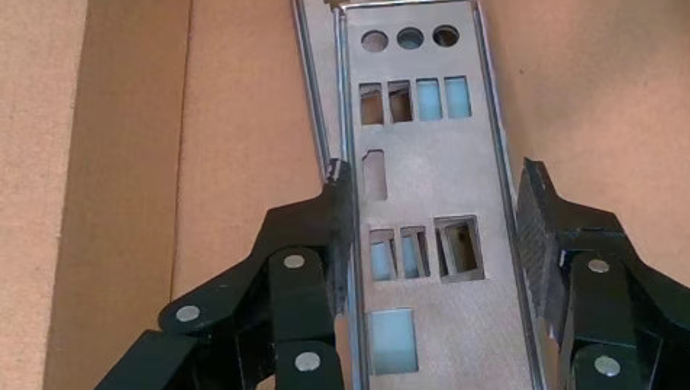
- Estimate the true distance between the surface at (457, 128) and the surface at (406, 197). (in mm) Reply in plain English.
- Roughly 25 mm in a straight line.
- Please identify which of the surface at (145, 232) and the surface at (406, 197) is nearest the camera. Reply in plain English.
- The surface at (406, 197), it seems.
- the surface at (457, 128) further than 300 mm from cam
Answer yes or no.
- no
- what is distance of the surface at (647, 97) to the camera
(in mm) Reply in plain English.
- Depth: 191 mm.
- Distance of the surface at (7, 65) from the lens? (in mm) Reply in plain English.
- I'd say 183 mm.
